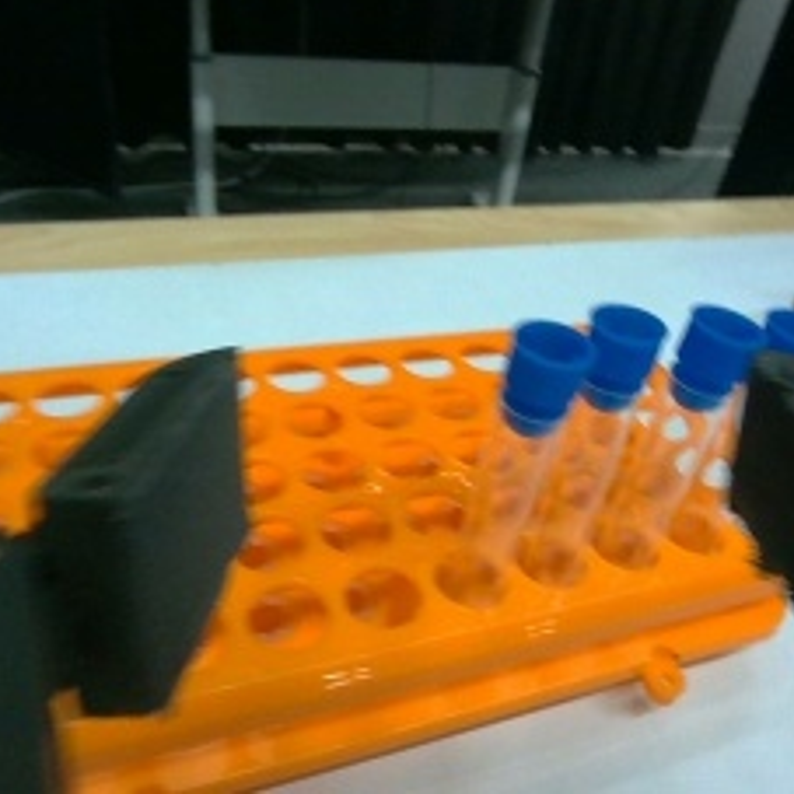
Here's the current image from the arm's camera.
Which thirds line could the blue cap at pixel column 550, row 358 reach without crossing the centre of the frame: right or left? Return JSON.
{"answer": "right"}
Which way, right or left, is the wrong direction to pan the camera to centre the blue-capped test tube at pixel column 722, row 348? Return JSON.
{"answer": "left"}
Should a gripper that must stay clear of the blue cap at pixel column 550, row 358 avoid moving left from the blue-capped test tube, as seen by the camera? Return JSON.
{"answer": "yes"}
